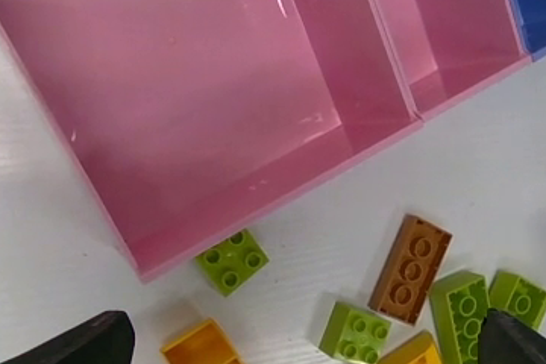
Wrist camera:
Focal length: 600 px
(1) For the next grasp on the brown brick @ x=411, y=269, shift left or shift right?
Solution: Right.
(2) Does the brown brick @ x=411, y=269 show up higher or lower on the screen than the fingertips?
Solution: Higher.
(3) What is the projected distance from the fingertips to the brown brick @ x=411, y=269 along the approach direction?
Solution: 0.155 m.
